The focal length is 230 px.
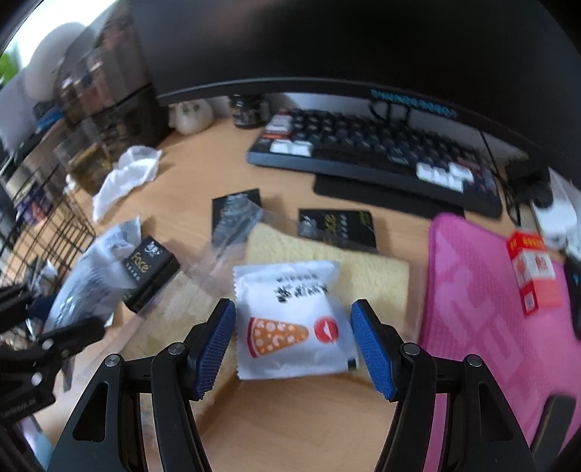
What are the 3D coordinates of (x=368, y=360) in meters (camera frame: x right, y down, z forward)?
(0.033, 0.052, 0.083)

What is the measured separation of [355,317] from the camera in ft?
0.351

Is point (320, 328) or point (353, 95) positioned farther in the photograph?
point (353, 95)

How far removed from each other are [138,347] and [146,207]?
0.179 meters

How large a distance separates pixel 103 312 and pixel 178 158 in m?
0.270

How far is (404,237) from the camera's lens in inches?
7.60

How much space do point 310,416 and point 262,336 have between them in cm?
7.3

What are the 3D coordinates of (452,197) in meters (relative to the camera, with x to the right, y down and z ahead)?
(0.173, -0.043, 0.201)

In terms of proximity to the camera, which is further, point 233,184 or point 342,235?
point 233,184

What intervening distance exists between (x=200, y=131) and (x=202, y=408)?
402 millimetres

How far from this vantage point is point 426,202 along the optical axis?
8.36 inches

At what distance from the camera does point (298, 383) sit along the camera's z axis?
131mm

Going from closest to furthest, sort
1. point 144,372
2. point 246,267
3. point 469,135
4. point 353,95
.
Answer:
point 144,372, point 246,267, point 353,95, point 469,135

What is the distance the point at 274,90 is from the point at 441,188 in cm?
19.1

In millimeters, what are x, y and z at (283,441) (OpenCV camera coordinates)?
(-4, 133, 106)

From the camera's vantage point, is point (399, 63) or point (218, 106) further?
point (218, 106)

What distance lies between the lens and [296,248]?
0.146 m

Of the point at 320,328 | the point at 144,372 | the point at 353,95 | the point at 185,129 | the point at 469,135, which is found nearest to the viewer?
the point at 144,372

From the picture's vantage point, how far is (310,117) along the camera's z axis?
278 millimetres

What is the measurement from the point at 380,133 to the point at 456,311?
212 mm

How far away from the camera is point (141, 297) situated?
0.528 feet

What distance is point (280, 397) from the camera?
0.126 meters

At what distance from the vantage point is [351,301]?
12.4 cm
